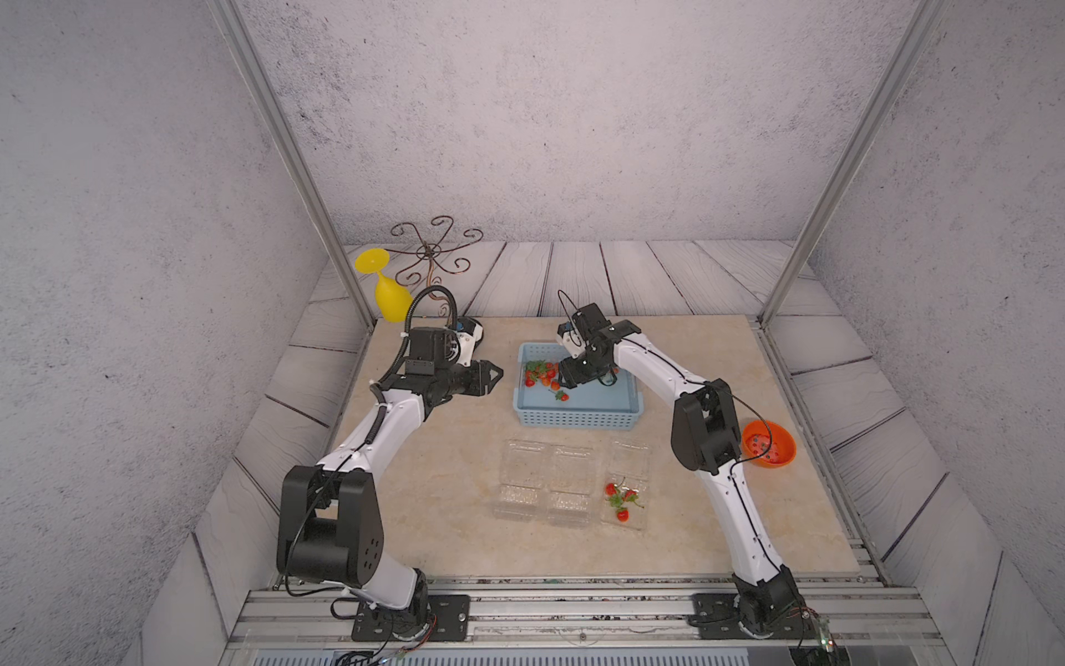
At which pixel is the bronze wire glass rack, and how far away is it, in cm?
(431, 252), 93.9 cm
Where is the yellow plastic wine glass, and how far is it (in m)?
(389, 296), 0.954 m
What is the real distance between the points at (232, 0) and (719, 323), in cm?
127.5
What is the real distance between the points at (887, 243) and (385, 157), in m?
1.053
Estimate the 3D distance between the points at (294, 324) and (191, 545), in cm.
44.5
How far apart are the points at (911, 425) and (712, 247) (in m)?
0.567
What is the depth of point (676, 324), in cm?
123.5
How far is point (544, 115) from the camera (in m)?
0.855
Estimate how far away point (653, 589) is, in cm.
79.9
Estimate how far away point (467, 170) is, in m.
0.940
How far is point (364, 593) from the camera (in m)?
0.531
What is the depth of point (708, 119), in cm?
86.1
